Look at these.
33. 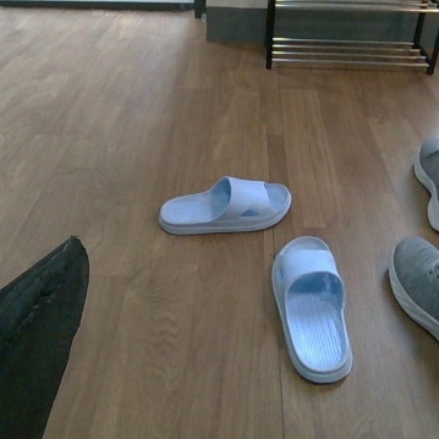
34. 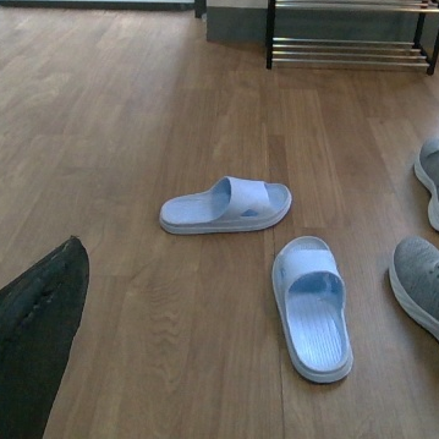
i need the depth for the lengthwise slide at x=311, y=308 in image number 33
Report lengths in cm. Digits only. 66.7
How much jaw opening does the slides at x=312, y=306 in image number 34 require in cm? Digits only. 9.0
